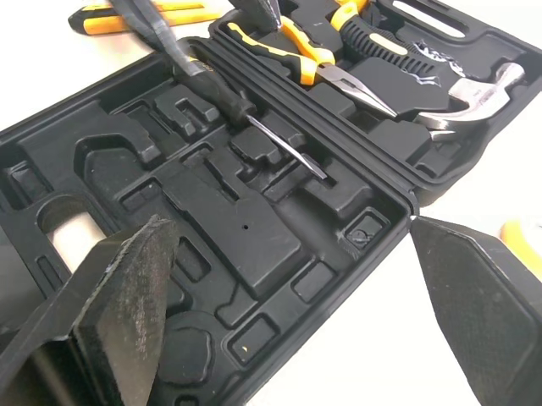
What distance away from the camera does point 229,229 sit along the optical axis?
0.199 metres

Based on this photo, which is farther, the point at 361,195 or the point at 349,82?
the point at 349,82

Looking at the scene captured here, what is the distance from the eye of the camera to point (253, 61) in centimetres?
26.4

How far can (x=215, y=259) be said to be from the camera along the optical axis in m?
0.197

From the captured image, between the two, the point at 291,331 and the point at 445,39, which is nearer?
the point at 291,331

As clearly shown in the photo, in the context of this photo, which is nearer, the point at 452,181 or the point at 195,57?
the point at 452,181

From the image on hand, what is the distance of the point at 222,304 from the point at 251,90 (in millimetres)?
156

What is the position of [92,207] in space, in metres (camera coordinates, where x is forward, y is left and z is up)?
(0.202, 0.110, -0.003)

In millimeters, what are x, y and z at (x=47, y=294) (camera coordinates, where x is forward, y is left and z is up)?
(169, 115, -47)

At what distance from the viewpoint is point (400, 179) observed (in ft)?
0.685

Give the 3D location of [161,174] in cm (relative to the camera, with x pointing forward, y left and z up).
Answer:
(22.7, 7.6, 2.0)

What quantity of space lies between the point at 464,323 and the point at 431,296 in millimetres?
16

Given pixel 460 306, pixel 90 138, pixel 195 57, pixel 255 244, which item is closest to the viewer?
pixel 460 306

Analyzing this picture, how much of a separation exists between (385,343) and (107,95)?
0.255 metres

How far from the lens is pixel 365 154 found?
219 millimetres

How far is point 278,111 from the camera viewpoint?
0.792 ft

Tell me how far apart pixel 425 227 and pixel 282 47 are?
0.765 feet

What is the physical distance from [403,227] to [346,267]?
40 millimetres

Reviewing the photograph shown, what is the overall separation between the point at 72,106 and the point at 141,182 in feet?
0.269

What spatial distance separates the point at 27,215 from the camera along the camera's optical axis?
0.636ft

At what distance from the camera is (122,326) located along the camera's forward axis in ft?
0.202

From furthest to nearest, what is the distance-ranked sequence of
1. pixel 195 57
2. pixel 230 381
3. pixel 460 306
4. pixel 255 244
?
pixel 195 57 > pixel 255 244 > pixel 230 381 > pixel 460 306

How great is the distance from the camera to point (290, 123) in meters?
0.239
